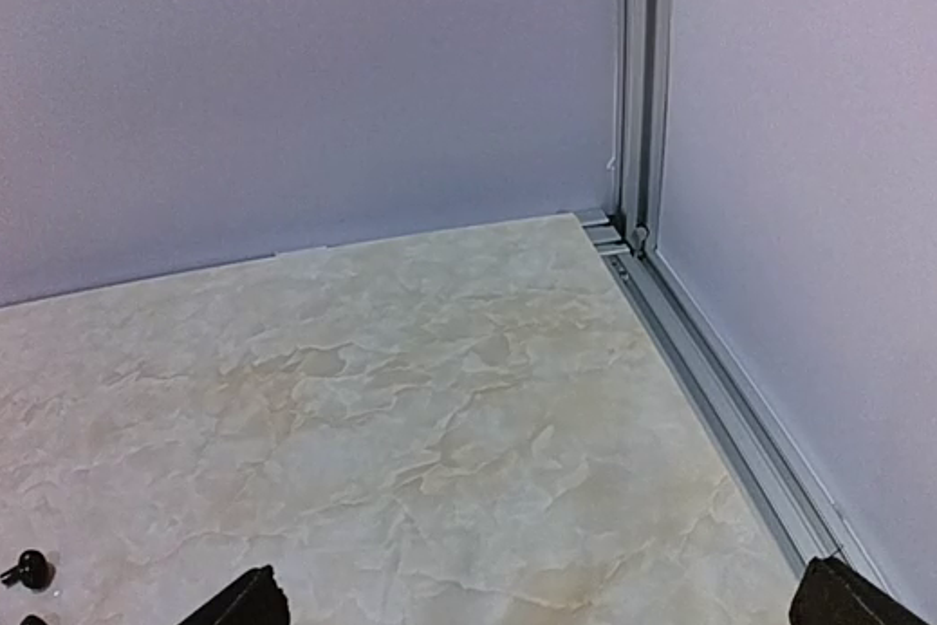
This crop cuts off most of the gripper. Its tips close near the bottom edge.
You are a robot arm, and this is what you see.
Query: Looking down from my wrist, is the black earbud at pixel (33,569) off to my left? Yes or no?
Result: Yes.
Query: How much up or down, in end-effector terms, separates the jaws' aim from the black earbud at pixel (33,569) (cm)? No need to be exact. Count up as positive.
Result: -11
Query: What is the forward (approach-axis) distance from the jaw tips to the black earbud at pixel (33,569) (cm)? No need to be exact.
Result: 6
